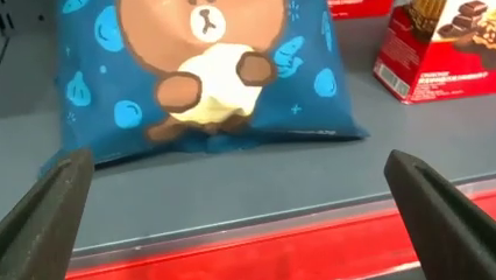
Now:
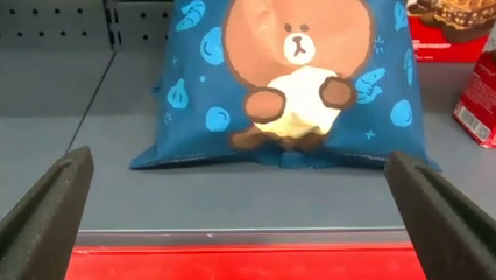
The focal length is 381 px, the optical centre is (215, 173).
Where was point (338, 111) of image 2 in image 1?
[259, 88]
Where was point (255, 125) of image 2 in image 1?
[172, 115]
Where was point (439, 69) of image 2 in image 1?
[354, 25]
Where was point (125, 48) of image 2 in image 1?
[19, 32]
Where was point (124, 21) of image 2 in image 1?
[10, 1]
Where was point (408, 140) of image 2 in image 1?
[335, 109]
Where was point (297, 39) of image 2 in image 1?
[204, 12]
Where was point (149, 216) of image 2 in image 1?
hidden
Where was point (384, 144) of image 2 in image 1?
[312, 116]
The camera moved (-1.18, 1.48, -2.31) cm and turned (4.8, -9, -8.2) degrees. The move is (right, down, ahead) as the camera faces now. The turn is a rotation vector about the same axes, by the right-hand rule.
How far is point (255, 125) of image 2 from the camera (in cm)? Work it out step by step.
In image 1: (172, 115)
Lens distortion: small
Without the rotation = (172, 115) rotated by (-4.8, 9, 8.2) degrees = (238, 146)
Shift in y = 146 - 125 = 21 px
Pixels from centre = 146 - 173 = -27 px
Depth = (focal length * move down - pixels from centre * move ahead) / shift = (381 * 1.48 - (-27) * (-2.31)) / 21 = (563.88 - 62.37) / 21 = 501.51 / 21 = 23.9 cm
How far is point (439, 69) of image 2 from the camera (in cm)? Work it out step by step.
In image 1: (354, 25)
Lens distortion: small
Without the rotation = (354, 25) rotated by (-4.8, 9, 8.2) degrees = (440, 77)
Shift in y = 77 - 69 = 8 px, too small to triangulate
Depth by eye ~ 40.5 cm
